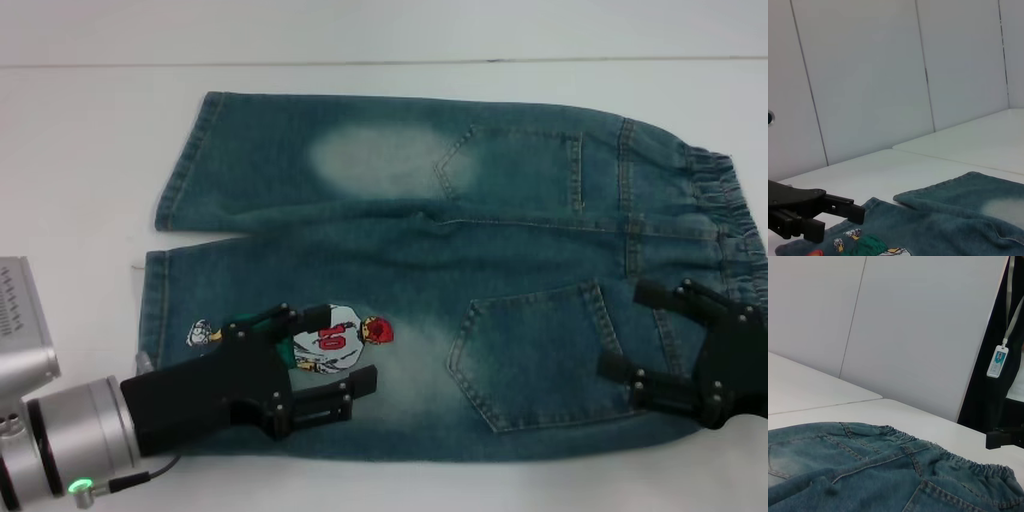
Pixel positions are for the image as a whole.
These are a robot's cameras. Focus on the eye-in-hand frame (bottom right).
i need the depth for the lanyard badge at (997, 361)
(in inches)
Around 34.7 inches
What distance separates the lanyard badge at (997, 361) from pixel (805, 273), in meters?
Around 0.621 meters
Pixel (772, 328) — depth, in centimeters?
Around 105.3 centimeters
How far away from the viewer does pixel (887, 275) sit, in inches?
Around 35.2 inches
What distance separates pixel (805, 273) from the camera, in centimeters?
Around 99.3 centimeters
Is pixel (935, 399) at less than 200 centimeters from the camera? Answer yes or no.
Yes
